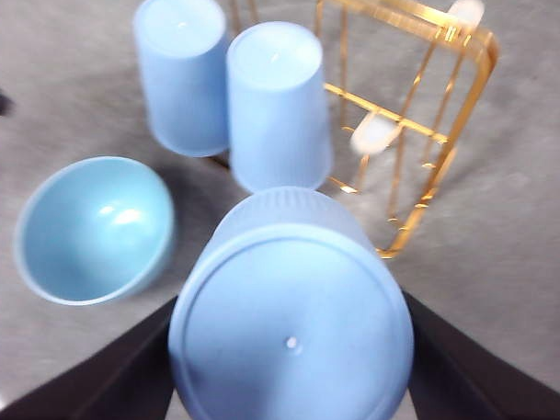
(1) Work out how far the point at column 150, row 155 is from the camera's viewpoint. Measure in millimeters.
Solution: About 406 millimeters
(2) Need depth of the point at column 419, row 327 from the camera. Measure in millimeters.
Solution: About 97 millimeters
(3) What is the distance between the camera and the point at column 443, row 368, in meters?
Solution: About 0.09 meters
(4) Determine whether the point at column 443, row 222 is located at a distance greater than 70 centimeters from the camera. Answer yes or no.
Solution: No
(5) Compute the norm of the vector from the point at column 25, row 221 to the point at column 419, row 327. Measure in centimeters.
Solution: About 32 centimeters
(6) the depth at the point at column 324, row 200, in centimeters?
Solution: About 11 centimeters
